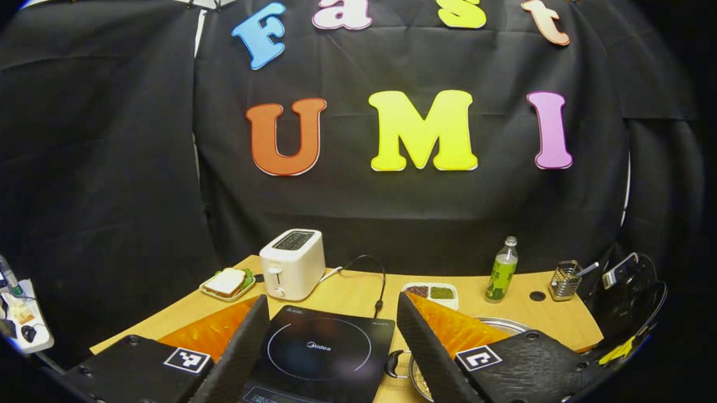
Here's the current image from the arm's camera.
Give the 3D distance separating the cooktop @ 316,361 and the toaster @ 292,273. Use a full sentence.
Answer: The estimated distance from the toaster @ 292,273 to the cooktop @ 316,361 is 265 mm.
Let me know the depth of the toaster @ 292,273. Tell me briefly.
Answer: The toaster @ 292,273 lies at roughly 568 mm from the camera.
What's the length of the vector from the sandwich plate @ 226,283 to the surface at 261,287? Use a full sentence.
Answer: Between the sandwich plate @ 226,283 and the surface at 261,287, the distance is 103 mm.
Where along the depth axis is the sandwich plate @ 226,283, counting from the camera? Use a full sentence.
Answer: The picture puts the sandwich plate @ 226,283 at a depth of 575 mm.
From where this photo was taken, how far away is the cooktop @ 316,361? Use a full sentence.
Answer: In this image, the depth of the cooktop @ 316,361 is roughly 343 mm.
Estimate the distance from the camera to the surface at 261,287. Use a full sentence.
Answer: The surface at 261,287 appears at a camera distance of 639 mm.
